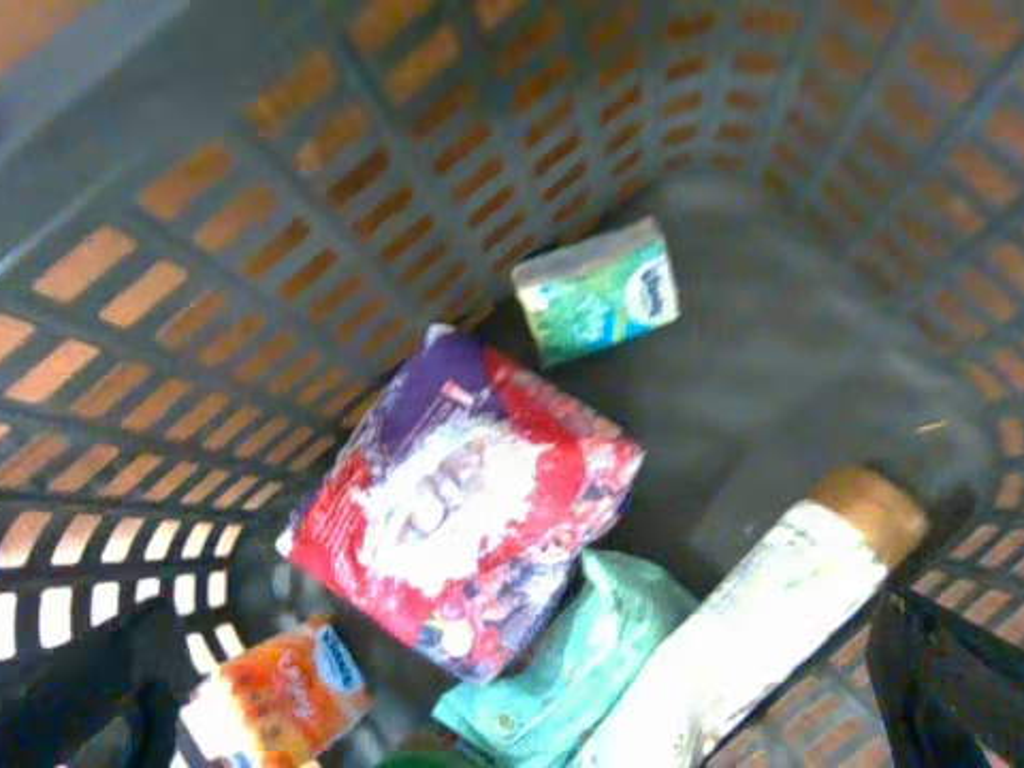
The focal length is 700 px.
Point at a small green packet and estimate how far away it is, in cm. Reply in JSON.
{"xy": [596, 289], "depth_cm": 33.7}
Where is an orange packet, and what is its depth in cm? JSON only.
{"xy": [282, 700], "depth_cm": 30.1}
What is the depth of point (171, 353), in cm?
23.2
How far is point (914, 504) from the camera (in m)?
0.306
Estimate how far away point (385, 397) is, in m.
0.321
